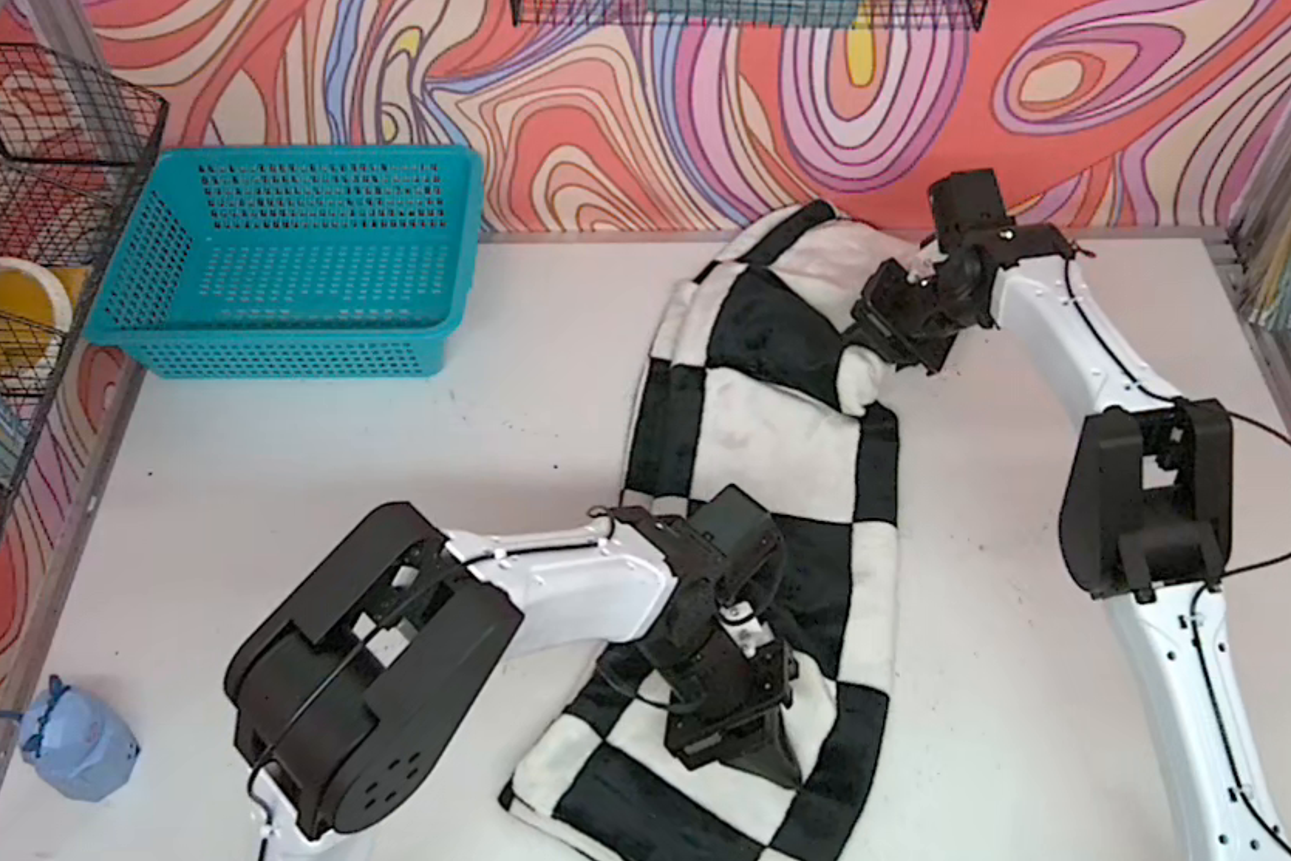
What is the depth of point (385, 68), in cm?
110.7
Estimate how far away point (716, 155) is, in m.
1.19
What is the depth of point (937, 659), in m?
0.92
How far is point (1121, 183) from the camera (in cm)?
122.6
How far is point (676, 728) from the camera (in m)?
0.82
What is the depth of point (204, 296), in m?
1.18
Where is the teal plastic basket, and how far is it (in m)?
(235, 265), 1.202 m
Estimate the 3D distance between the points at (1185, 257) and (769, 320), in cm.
47.6
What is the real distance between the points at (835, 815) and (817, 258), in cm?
56.4
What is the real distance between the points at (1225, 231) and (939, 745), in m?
0.70
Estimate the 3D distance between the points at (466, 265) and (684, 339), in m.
0.22
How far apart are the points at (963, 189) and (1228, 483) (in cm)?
34.0
